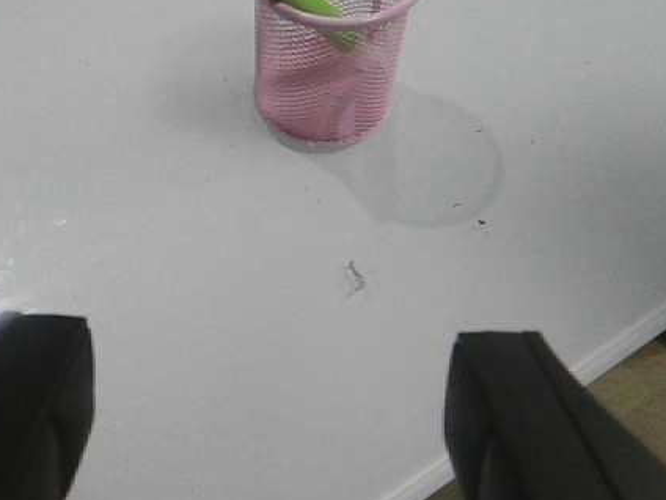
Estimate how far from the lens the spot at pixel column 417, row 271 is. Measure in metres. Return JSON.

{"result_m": 0.396}

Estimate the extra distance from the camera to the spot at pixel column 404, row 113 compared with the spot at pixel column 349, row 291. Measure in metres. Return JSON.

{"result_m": 0.059}

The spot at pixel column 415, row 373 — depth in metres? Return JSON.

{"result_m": 0.369}

